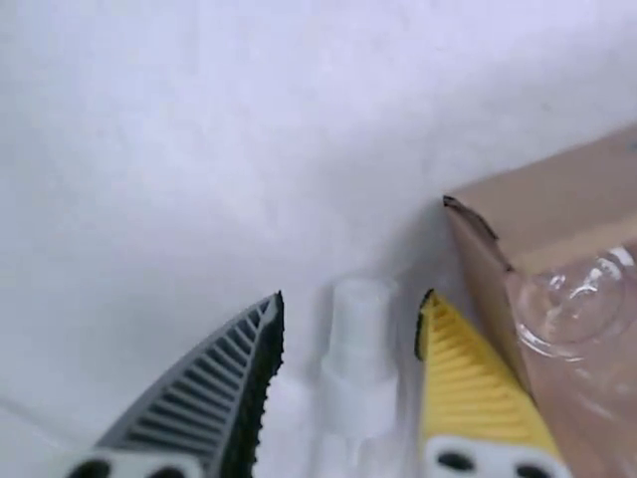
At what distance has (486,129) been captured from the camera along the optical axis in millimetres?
120

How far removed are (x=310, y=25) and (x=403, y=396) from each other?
0.363 feet

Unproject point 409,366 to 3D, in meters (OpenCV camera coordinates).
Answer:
(0.028, 0.039, 0.140)

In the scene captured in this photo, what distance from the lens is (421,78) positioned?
0.116 metres

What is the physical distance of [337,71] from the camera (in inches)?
4.55

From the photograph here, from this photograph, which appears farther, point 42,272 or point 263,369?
point 42,272

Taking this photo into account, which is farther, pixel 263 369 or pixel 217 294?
pixel 217 294

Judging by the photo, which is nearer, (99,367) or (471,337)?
(471,337)

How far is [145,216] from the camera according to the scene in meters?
0.124

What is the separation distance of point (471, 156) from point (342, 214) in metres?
0.038

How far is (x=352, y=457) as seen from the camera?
146mm

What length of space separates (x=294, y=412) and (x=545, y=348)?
0.253 feet

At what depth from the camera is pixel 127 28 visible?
0.363 feet

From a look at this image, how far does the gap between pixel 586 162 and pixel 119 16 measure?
120mm

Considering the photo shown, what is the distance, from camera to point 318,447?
5.75 inches

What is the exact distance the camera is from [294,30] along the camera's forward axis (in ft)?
0.371

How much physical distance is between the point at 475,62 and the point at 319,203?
0.054m

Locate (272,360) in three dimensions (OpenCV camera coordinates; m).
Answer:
(-0.012, 0.031, 0.114)

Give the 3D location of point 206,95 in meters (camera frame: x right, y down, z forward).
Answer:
(-0.029, -0.037, 0.115)

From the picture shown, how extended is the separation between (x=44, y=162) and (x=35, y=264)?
1.17 inches

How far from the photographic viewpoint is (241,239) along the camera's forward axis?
0.128 meters
